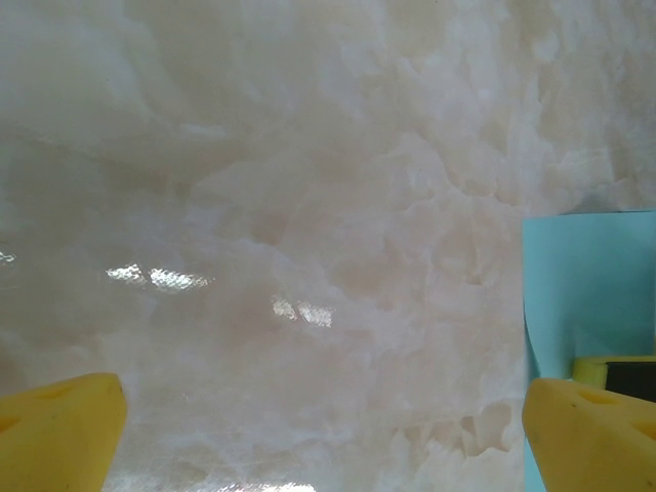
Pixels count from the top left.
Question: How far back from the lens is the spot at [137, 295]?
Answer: 0.117 metres.

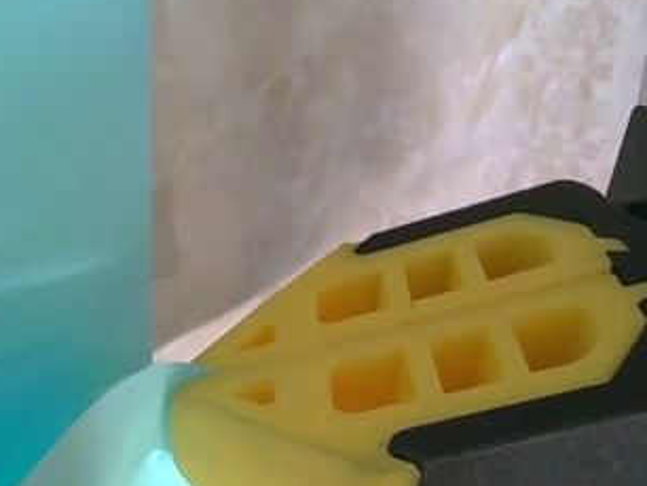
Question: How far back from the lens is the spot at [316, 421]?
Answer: 0.096 metres.

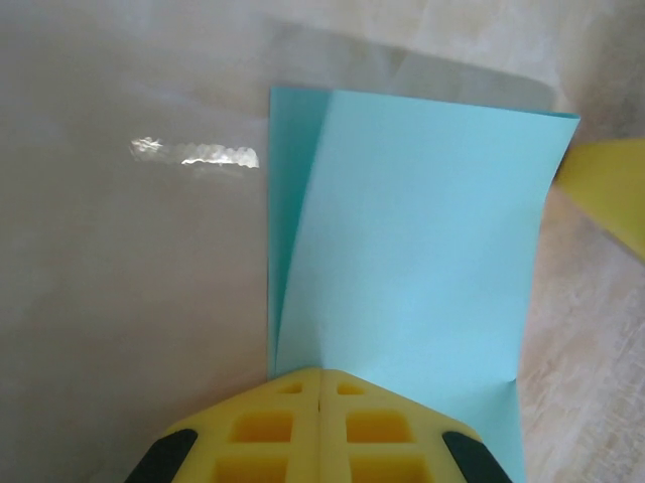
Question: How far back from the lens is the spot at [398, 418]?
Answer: 0.070 metres.

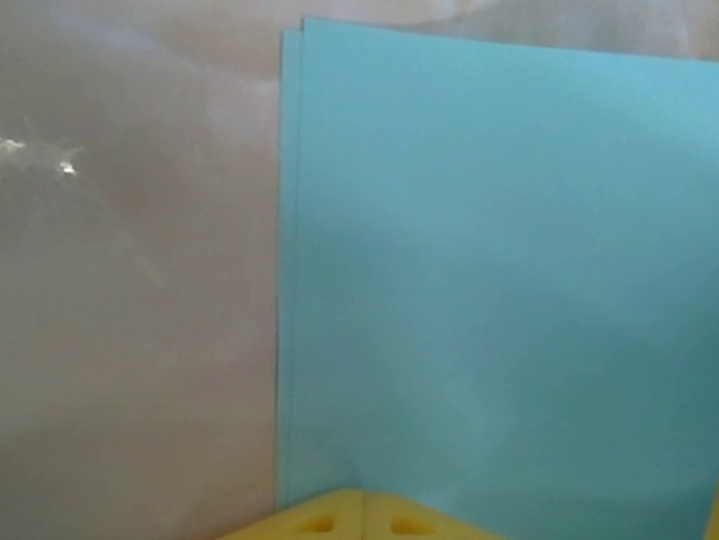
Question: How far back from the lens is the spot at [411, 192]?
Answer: 0.080 metres.

